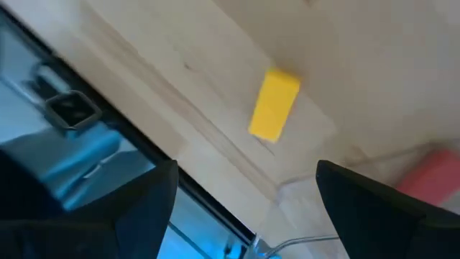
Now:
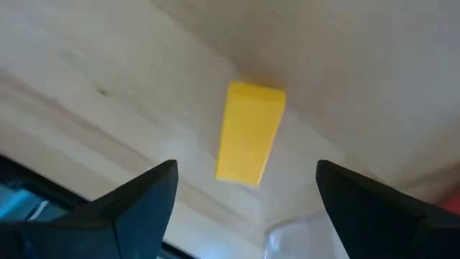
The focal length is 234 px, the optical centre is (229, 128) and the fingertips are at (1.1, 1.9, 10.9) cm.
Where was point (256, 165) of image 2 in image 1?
[276, 126]
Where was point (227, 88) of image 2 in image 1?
[265, 70]
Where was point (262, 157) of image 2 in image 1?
[281, 122]
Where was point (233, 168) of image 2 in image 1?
[260, 127]
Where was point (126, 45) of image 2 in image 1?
[208, 38]
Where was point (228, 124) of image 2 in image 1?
[262, 96]
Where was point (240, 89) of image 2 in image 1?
[273, 73]
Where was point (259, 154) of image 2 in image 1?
[279, 119]
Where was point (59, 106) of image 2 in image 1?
[156, 73]
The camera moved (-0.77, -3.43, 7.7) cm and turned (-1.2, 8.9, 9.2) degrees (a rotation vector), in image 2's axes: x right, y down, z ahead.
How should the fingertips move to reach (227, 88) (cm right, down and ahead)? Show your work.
Match in image 1: (265, 70)
Lens distortion: small
Corrected for the turn = (265, 70) rotated by (1.2, -8.9, -9.2) degrees = (219, 63)
Shift in y = 63 - 88 = -25 px
Pixels from centre = 63 - 128 = -65 px
Depth = (focal length · move down - pixels from centre · move ahead) / shift = (234 · (-3.43) - (-65) · 7.7) / (-25) = (-802.62 - (-500.5)) / (-25) = -302.12 / (-25) = 12.1 cm
Right of the camera = (x - centre x) · depth / focal length = (227 - 229) · 12.1 / 234 = -0.1 cm
Down from the camera = (y - centre y) · depth / focal length = (88 - 128) · 12.1 / 234 = -2.1 cm
From the fingertips = (right, down, depth) - fingertips = (-0.1, -2.1, 12.1) - (1.1, 1.9, 10.9) = (-1.2, -4.0, 1.2) cm
Between the fingers? no
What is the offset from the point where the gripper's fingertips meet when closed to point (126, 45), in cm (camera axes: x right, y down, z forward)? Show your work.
Match in image 1: (208, 38)
Lens distortion: small
Corrected for the turn = (208, 38) rotated by (1.2, -8.9, -9.2) degrees = (155, 37)
Shift in x = 155 - 126 = 29 px
Pixels from centre = 155 - 229 = -74 px
Depth = (focal length · move right - pixels from centre · move ahead) / shift = (234 · (-0.77) - (-74) · 7.7) / 29 = (-180.18 - (-569.8)) / 29 = 389.62 / 29 = 13.4 cm
Right of the camera = (x - centre x) · depth / focal length = (126 - 229) · 13.4 / 234 = -5.9 cm
Down from the camera = (y - centre y) · depth / focal length = (45 - 128) · 13.4 / 234 = -4.8 cm
From the fingertips = (right, down, depth) - fingertips = (-5.9, -4.8, 13.4) - (1.1, 1.9, 10.9) = (-7.0, -6.7, 2.5) cm
Between the fingers? no
